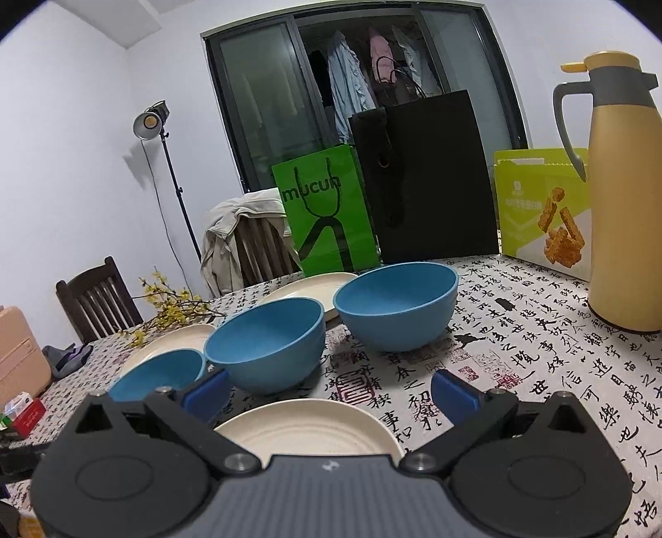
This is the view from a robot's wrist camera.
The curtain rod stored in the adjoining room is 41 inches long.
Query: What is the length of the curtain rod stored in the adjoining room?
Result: The curtain rod is 41 inches long.
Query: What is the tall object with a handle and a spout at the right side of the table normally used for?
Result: Holding and pouring drinks.
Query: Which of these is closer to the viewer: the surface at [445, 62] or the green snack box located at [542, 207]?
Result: The green snack box located at [542, 207].
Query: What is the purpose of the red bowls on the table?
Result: The bowls are blue, not red; they normally hold food.
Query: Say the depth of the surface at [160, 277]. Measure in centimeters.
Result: 75.5 centimetres.
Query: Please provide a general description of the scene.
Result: The photo shows an indoor table covered with a cloth printed with black characters, on which bowls, plates, bags and a tall jug are arranged. Wooden chairs and a standing lamp are visible beyond the table, and garments hang behind a sliding glass window. Parts of a gripper appear in the foreground.
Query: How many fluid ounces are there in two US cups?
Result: 16 fluid ounces.
